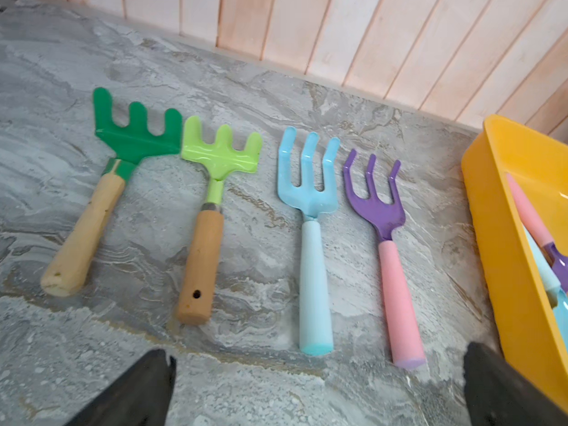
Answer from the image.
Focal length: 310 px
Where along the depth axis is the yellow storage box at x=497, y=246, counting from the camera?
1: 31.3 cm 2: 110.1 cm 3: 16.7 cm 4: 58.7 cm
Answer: 1
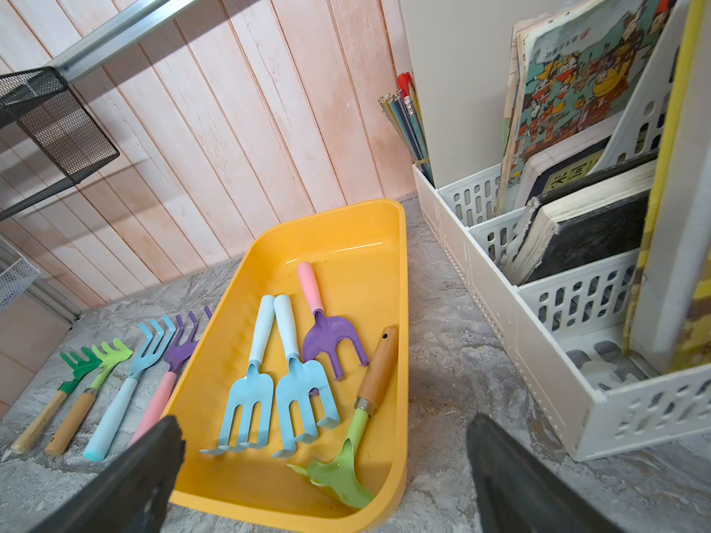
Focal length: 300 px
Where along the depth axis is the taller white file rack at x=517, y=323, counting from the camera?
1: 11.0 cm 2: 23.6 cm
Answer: 2
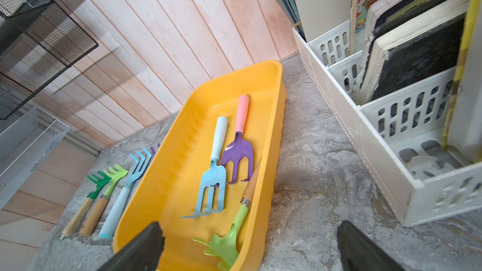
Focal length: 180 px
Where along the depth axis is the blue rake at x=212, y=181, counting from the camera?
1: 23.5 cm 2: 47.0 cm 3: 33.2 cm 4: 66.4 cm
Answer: 3
